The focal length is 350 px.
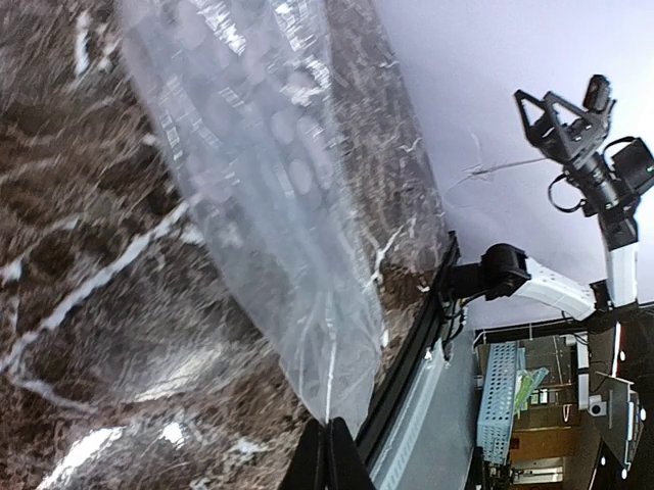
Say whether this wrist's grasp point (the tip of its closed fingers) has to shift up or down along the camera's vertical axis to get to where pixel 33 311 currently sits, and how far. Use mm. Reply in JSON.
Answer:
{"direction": "up", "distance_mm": 29}

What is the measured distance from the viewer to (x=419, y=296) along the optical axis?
47.9 centimetres

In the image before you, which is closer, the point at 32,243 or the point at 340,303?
the point at 32,243

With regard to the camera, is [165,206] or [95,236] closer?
[95,236]

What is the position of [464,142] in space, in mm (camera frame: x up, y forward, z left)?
(238, 729, -334)

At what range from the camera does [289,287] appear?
0.235m

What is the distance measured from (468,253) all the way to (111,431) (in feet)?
2.760

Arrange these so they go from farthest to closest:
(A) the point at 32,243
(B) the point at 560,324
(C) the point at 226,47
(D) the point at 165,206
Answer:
(B) the point at 560,324 > (C) the point at 226,47 > (D) the point at 165,206 > (A) the point at 32,243

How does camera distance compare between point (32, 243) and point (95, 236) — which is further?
point (95, 236)

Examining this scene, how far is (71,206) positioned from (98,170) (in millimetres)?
22

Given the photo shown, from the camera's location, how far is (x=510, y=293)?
54.2cm

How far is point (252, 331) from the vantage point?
0.200 meters

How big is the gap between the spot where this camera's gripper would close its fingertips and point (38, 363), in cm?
10.8

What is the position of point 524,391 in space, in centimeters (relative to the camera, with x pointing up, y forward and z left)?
(-38.1, 75.7, -54.3)

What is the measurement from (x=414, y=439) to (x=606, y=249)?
42.2 cm

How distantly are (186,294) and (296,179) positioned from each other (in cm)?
13.4

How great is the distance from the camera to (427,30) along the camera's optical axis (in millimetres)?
678

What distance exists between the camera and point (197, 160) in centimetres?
18.5

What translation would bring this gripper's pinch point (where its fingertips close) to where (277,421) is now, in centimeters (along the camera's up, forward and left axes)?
(-5.6, 10.9, 2.8)

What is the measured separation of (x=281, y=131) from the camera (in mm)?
258

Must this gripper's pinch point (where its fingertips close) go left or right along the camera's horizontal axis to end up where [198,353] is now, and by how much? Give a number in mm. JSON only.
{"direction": "left", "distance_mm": 63}

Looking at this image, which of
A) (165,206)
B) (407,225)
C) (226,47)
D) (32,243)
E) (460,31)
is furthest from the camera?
(460,31)

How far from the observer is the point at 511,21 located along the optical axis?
1.924 feet

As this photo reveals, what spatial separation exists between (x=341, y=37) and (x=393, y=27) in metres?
0.399

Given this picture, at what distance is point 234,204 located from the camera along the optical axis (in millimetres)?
205

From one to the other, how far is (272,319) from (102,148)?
0.140m

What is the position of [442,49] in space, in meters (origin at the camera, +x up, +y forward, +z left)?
(0.450, 0.679, -0.285)
